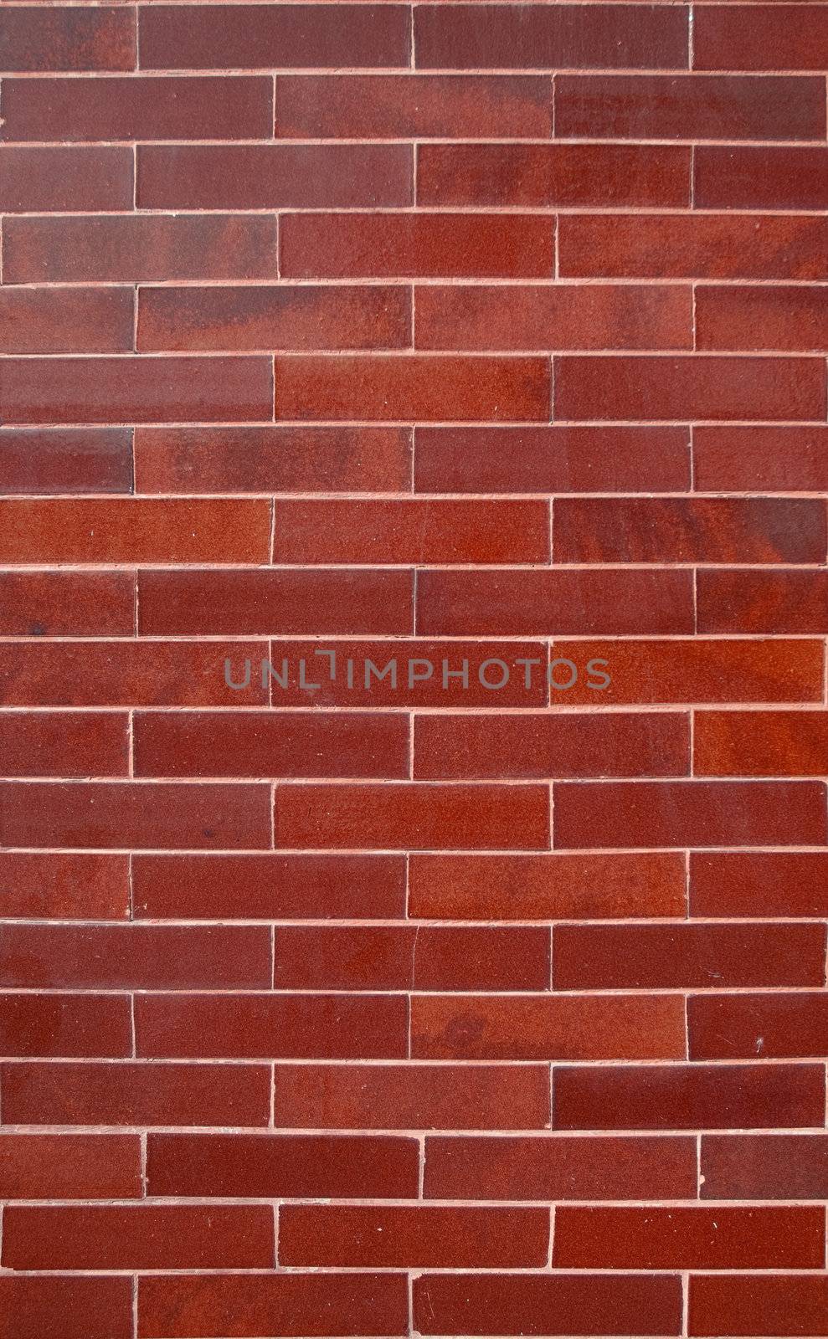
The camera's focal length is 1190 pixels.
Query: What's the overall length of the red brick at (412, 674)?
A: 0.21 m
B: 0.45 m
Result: A
